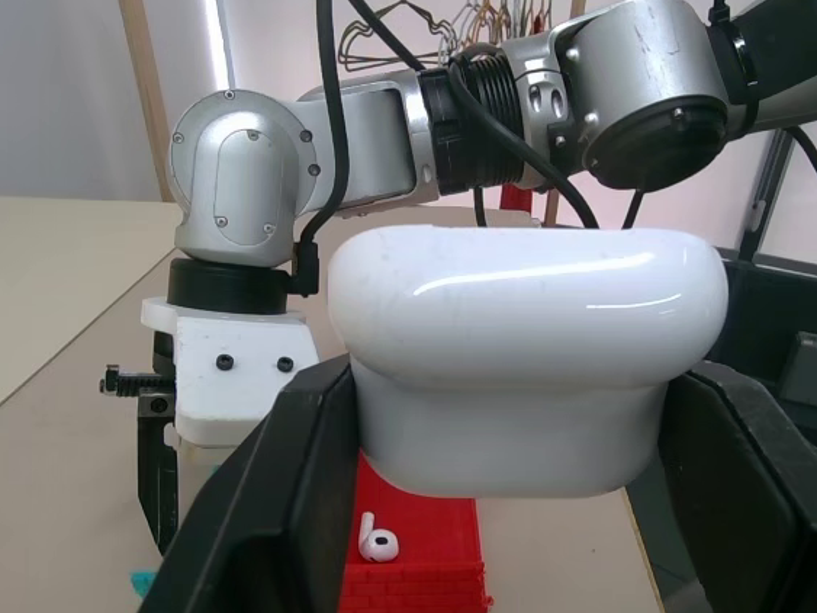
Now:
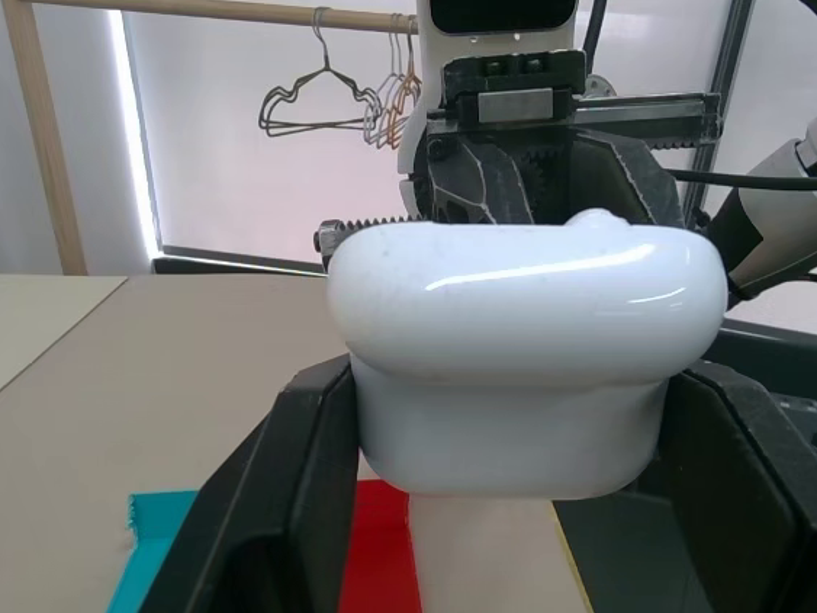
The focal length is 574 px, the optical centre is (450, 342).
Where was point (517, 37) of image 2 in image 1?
out of view
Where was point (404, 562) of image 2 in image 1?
hidden
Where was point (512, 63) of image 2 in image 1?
out of view
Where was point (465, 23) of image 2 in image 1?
out of view
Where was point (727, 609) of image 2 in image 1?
on the gripper
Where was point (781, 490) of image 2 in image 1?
on the gripper
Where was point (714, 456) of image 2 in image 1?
on the gripper
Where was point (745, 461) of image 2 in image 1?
on the gripper
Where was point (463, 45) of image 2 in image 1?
out of view
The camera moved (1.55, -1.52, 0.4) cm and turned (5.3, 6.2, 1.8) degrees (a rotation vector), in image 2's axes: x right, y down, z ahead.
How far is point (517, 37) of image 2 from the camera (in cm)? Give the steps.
In image 1: out of view, so can't triangulate
Depth: about 15.8 cm
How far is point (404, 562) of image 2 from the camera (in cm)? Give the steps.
In image 1: hidden, so can't triangulate
Depth: about 31.1 cm
